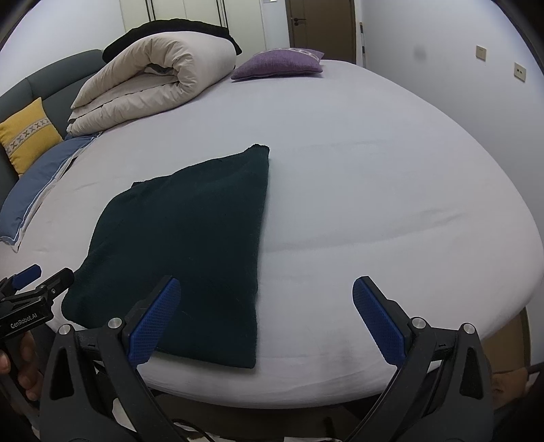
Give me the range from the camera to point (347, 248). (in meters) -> 0.208 m
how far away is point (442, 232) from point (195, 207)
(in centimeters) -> 29.9 cm
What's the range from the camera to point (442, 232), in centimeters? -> 19.8 cm
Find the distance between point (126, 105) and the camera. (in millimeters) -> 632 mm
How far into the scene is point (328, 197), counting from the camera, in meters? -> 0.260 m
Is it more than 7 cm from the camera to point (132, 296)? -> yes
